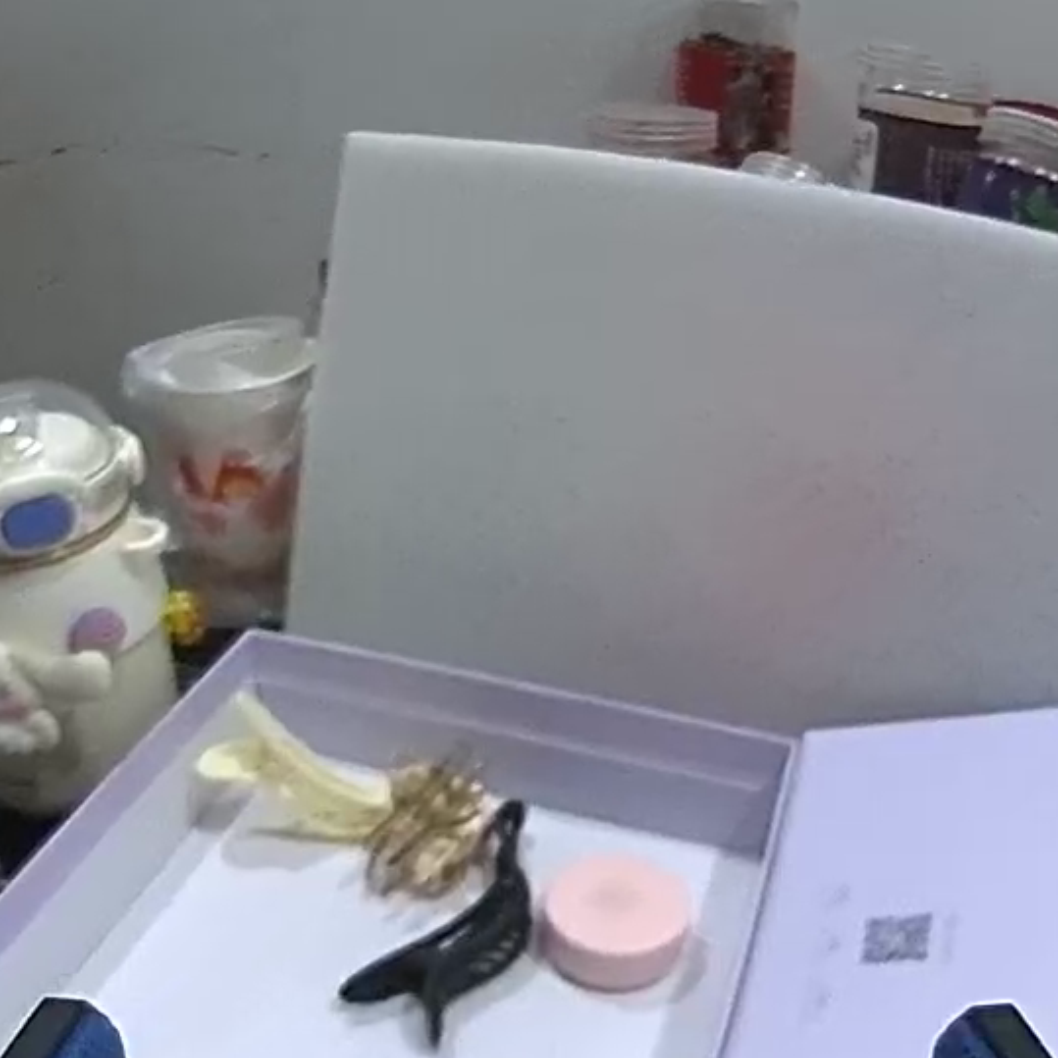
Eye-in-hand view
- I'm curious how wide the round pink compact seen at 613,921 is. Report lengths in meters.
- That'd be about 0.051 m.
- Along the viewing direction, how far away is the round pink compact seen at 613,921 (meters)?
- Looks like 0.395 m.
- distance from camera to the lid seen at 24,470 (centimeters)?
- 38.5 cm from the camera.
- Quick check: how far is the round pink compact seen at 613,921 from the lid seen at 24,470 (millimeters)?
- Estimated: 252 mm.
